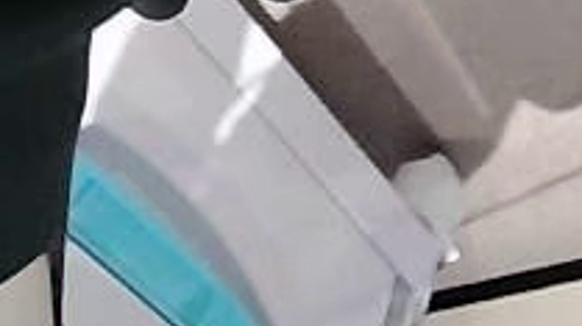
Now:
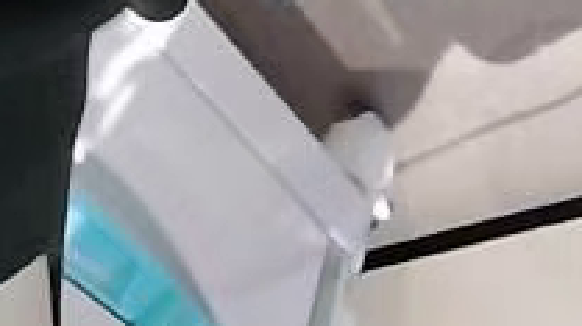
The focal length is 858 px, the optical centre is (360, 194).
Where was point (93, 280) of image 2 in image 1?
[170, 306]
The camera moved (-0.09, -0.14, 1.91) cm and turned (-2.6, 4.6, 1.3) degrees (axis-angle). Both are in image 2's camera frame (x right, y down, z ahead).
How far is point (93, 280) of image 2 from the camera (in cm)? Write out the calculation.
Match in image 1: (170, 306)
Lens distortion: small
Without the rotation = (170, 306) rotated by (2.6, -4.6, -1.3) degrees = (100, 274)
Disparity in x = 100 - 93 = 7 px, too small to triangulate
Depth ~ 53.6 cm
